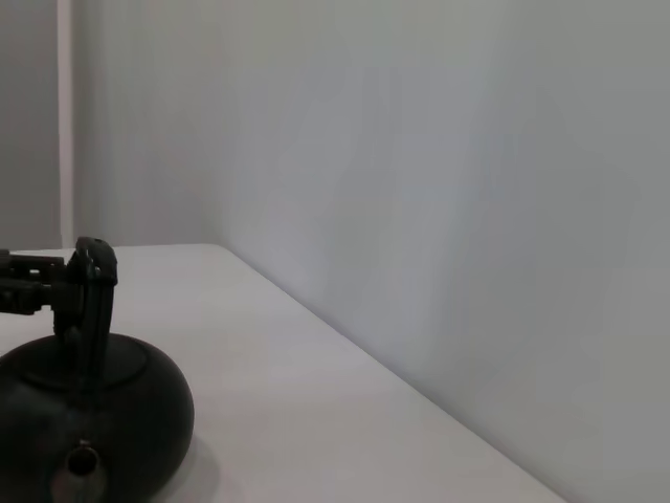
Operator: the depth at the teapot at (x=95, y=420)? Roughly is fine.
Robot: ~33 centimetres
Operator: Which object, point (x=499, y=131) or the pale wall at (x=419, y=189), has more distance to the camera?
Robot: the pale wall at (x=419, y=189)
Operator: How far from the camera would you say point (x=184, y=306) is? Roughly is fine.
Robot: ~66 centimetres
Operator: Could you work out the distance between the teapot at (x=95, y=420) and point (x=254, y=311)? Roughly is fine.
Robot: ~34 centimetres
